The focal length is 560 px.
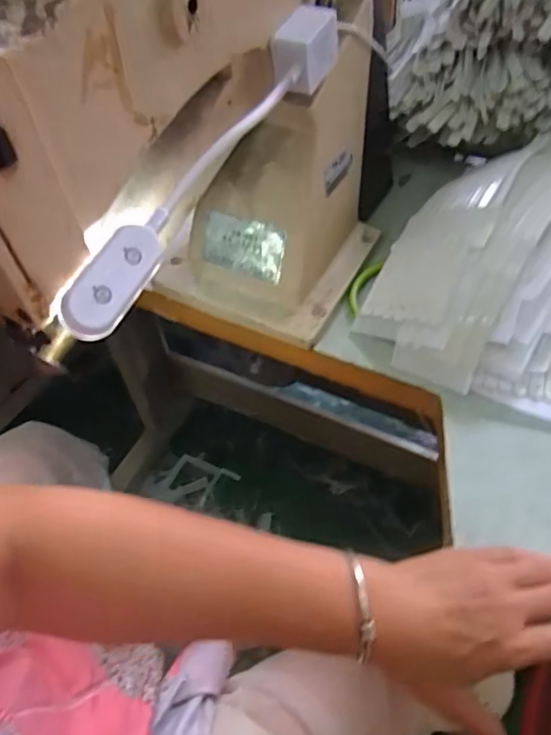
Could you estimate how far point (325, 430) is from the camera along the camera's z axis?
3.665 ft

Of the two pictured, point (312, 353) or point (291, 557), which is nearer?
point (291, 557)

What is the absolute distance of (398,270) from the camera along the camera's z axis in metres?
0.551

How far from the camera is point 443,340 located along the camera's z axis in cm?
48.2

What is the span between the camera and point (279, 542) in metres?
0.345

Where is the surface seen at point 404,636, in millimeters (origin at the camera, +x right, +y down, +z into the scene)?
(79, 165, 342)

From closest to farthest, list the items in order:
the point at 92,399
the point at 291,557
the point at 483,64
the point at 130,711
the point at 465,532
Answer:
the point at 291,557 < the point at 465,532 < the point at 130,711 < the point at 483,64 < the point at 92,399

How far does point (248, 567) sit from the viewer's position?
12.85 inches

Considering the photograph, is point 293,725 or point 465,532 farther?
point 293,725

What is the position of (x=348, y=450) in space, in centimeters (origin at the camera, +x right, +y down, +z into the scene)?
(14.8, 16.7, 112.5)

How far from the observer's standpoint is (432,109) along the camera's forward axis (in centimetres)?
62.3

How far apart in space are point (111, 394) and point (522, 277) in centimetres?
112.4

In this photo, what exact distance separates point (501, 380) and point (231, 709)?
1.257 ft

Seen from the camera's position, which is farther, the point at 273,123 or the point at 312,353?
the point at 312,353

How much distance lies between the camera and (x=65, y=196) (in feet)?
0.967

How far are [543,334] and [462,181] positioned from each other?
18.8 cm

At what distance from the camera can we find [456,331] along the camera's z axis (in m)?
0.486

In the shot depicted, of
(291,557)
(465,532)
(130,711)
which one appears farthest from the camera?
(130,711)

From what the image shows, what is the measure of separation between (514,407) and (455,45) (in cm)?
39.4

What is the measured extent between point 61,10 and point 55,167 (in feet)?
0.236

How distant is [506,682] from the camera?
0.877 meters

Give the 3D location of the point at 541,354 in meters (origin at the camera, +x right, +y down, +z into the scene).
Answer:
(0.233, -0.011, 0.489)

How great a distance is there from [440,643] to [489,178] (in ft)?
1.396
